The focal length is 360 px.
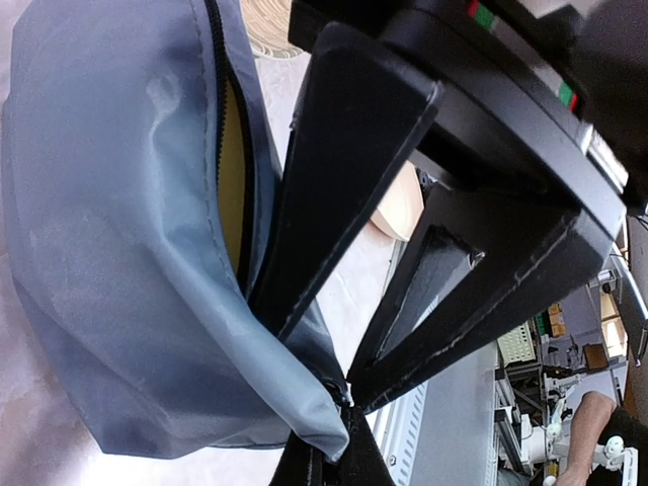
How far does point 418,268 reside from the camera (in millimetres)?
99

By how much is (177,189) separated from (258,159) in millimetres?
18

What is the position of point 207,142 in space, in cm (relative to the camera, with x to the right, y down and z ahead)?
(-2.3, -2.0, 6.6)

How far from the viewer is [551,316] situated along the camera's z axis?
351.3 cm

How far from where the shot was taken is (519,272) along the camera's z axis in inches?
2.46

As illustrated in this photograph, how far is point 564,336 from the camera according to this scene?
10.878 ft

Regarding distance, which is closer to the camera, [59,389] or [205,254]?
[205,254]

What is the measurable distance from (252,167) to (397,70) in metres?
0.03

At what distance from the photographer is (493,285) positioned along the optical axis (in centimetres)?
6.6

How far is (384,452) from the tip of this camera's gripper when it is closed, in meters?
0.23

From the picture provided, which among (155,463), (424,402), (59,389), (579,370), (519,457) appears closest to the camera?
(59,389)

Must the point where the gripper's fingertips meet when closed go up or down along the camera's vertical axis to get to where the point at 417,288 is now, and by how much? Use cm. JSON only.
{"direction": "up", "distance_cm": 3.8}

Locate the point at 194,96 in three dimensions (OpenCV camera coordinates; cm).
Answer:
(-2.6, -3.0, 6.5)

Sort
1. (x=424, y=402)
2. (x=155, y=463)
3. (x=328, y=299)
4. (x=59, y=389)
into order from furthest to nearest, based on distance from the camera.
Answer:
(x=424, y=402) → (x=328, y=299) → (x=155, y=463) → (x=59, y=389)

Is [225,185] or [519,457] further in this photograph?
[519,457]

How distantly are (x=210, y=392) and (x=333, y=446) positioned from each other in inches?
1.53

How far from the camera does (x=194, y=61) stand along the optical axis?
6.4cm

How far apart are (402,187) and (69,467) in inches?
18.35

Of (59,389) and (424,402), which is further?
(424,402)

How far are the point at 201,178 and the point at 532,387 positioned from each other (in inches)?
141.57

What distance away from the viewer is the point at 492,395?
2.231ft

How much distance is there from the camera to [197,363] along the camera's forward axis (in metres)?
0.08

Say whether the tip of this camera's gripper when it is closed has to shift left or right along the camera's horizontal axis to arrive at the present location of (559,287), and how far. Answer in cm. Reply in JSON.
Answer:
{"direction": "right", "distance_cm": 4.8}

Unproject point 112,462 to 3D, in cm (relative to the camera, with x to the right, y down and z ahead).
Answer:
(-9.0, 9.2, 11.3)

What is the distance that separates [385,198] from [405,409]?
0.24 meters

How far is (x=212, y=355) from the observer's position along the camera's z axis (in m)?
0.08

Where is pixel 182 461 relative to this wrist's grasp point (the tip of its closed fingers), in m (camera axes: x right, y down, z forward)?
(-0.069, 0.053, 0.046)
